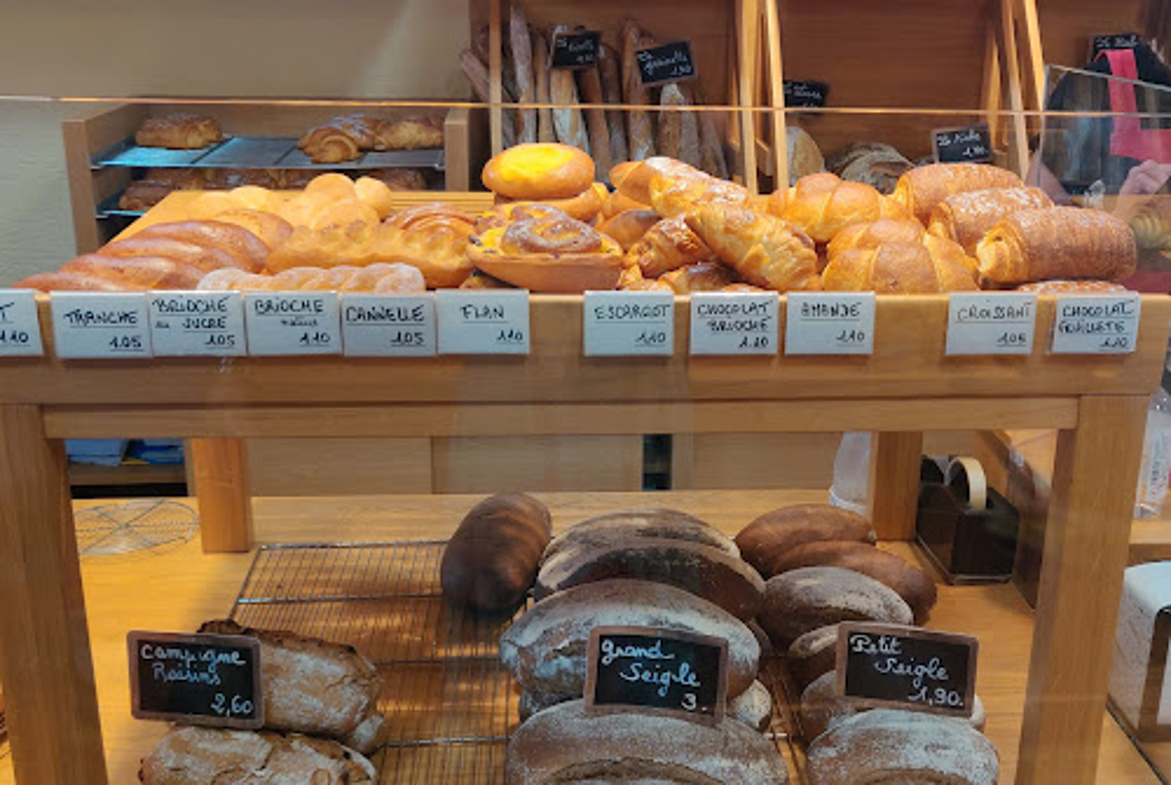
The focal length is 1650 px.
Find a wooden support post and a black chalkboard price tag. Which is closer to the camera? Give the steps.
Wooden support post: pixel (223, 493), depth ~ 175.6 cm
Black chalkboard price tag: pixel (656, 673), depth ~ 132.7 cm
Compare the depths: 132.7 < 175.6
Answer: black chalkboard price tag
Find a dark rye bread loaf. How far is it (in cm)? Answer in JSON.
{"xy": [614, 605], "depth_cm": 137.1}
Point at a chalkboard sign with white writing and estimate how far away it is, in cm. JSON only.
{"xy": [907, 669], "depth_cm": 136.1}
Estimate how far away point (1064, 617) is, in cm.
131.8
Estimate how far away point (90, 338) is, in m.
1.198
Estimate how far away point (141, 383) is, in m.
1.214
